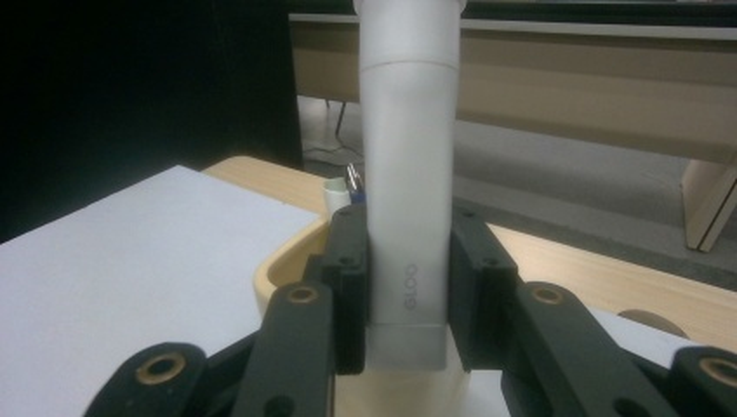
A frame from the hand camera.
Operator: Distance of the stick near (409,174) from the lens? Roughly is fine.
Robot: 9 cm
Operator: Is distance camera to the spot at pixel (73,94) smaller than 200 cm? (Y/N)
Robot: Y
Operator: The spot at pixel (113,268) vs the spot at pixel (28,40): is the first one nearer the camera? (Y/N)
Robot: Y
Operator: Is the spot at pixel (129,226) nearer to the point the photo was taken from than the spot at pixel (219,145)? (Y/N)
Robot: Y
